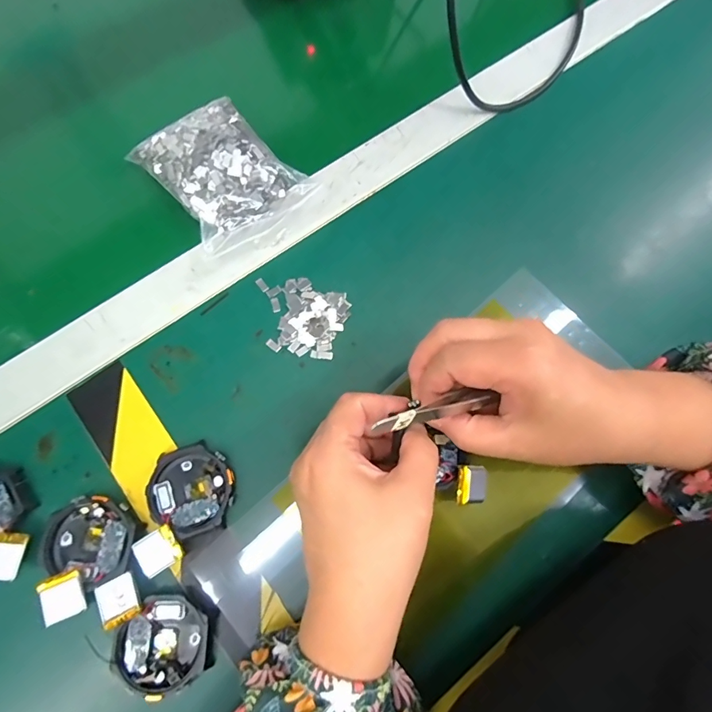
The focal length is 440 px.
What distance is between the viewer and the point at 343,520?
20.3 cm

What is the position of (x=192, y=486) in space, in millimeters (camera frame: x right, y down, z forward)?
(-101, 80, 274)

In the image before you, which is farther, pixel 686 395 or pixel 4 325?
pixel 4 325

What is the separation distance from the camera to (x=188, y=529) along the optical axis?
26.3 centimetres

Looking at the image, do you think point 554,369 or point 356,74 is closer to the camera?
point 554,369

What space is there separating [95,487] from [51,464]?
3.2cm

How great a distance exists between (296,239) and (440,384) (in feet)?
0.549

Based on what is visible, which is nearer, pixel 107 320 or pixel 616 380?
pixel 616 380

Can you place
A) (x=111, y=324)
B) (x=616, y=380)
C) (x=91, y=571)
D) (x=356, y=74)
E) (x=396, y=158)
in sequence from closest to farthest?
(x=616, y=380) → (x=91, y=571) → (x=111, y=324) → (x=396, y=158) → (x=356, y=74)

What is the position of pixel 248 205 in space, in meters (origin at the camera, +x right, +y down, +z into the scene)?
(-0.078, -0.110, 0.324)

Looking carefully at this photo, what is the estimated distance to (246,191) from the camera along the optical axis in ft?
1.067

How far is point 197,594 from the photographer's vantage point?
257mm

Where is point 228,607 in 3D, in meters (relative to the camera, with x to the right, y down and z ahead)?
(-0.075, 0.147, 0.260)

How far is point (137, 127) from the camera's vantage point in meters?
0.613

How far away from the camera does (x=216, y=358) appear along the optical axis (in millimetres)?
303

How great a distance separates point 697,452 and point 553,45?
1.193 feet

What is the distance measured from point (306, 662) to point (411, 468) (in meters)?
0.097

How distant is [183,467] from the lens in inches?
10.92

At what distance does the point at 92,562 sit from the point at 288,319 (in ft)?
0.615

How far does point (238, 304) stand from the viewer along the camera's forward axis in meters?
0.314

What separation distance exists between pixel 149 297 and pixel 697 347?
0.355 m

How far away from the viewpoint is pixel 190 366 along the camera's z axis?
0.985ft

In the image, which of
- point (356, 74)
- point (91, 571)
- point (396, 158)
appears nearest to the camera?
point (91, 571)
